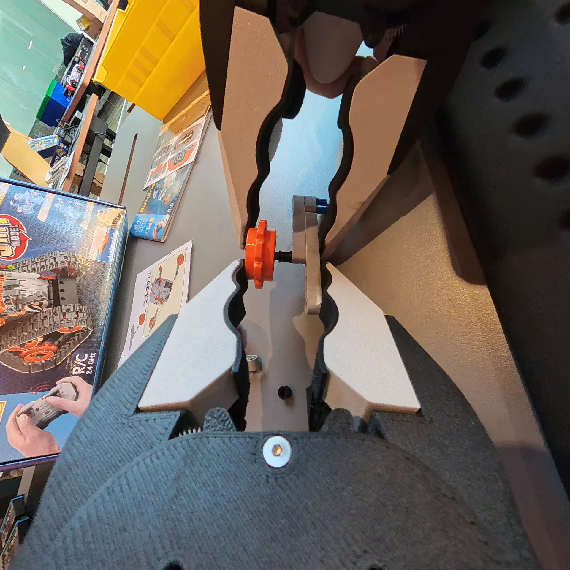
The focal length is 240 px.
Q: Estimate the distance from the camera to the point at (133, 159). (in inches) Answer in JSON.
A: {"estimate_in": 19.9}
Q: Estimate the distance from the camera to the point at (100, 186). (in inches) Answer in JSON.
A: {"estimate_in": 99.4}
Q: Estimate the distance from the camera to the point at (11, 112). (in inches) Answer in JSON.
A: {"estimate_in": 129.2}
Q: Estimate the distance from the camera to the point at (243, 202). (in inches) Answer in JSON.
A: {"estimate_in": 4.9}
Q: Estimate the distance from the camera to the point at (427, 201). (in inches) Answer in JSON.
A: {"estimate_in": 5.0}
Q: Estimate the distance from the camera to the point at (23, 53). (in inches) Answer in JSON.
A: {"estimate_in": 139.5}
